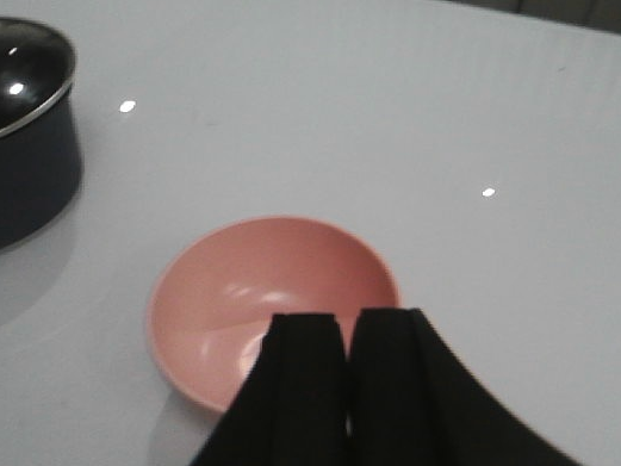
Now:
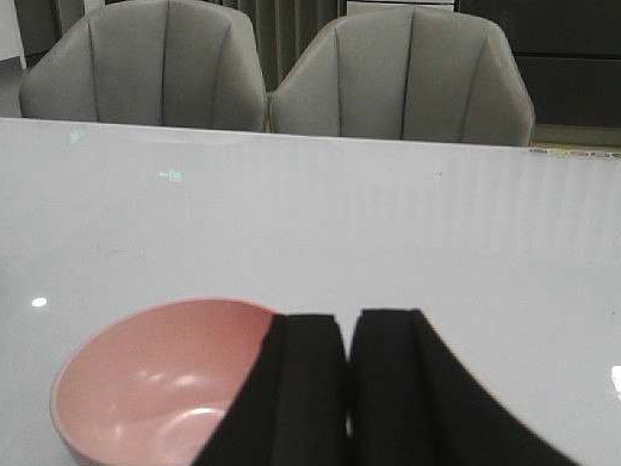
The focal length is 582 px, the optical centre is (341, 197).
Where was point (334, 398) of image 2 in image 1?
on the gripper
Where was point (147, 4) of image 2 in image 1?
out of view
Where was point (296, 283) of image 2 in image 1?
[385, 192]
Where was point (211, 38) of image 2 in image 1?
out of view
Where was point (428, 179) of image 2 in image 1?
[545, 74]
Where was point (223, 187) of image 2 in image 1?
[318, 56]
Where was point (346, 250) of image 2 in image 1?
[441, 159]
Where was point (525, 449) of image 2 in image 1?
on the gripper
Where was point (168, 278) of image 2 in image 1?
[257, 166]
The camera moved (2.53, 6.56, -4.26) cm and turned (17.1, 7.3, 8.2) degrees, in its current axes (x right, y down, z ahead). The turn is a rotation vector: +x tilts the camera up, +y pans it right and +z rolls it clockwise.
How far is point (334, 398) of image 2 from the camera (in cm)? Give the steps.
Match in image 1: it moves with the camera, so can't triangulate
Depth by eye ≈ 8.7 cm
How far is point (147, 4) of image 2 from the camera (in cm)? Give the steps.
Match in image 1: out of view, so can't triangulate
Depth by eye ≈ 118.5 cm
